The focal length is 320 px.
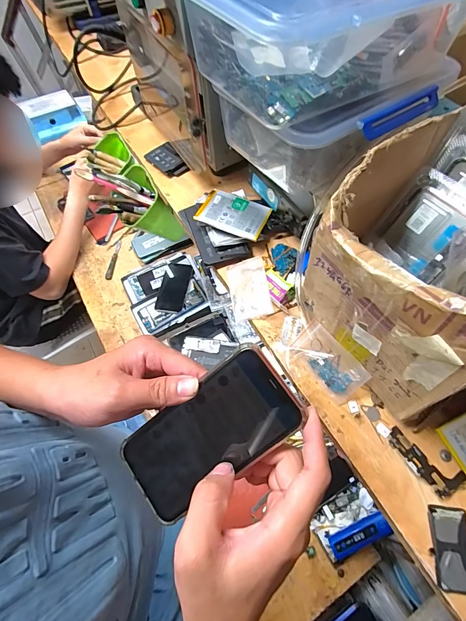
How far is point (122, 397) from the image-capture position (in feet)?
0.835

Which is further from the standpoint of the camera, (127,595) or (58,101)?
(58,101)

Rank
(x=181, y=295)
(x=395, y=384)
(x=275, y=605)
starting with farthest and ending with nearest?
(x=181, y=295) > (x=275, y=605) > (x=395, y=384)

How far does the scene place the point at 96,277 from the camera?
0.896 meters

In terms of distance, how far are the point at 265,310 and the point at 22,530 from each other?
28.2 cm

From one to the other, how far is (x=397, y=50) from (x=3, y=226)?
0.833 meters

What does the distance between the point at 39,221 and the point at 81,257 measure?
1.215 m

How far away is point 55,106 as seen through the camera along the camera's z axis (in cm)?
106.2

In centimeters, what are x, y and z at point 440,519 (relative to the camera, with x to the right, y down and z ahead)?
(18.3, 18.3, 28.8)

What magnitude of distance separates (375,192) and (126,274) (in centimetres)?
73.7

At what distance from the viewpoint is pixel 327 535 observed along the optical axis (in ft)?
2.019

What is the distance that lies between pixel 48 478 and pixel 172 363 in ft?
0.409

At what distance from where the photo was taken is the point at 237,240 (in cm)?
43.4

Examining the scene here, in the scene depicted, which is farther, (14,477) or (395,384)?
(395,384)

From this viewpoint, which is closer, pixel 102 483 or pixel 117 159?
pixel 102 483

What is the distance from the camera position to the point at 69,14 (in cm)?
70.5

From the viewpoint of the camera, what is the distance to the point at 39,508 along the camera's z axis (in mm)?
252

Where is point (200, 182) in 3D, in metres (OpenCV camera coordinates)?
(-0.050, -0.203, 0.502)

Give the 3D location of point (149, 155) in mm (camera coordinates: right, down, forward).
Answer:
(-134, -255, 523)

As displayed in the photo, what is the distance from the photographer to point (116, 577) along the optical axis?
0.914 feet

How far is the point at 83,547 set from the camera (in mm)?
271

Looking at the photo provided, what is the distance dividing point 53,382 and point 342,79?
365 millimetres

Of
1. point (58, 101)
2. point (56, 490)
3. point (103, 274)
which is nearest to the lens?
point (56, 490)
